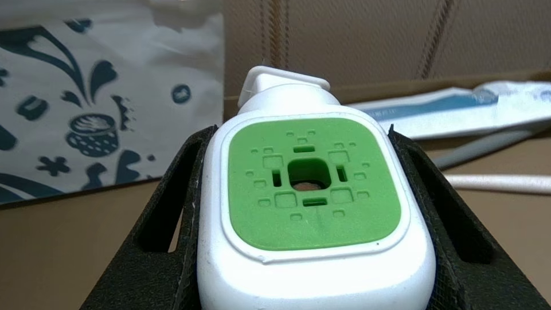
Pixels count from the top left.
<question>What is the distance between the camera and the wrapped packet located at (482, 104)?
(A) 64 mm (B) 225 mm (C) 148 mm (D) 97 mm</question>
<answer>(B) 225 mm</answer>
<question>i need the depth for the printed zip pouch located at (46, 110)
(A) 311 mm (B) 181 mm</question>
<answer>(B) 181 mm</answer>
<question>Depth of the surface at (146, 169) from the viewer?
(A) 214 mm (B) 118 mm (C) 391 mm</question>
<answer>(A) 214 mm</answer>
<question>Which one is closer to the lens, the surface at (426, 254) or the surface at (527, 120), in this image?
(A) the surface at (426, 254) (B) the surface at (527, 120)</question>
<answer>(A) the surface at (426, 254)</answer>
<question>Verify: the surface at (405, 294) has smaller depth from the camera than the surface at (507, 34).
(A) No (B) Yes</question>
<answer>(B) Yes</answer>
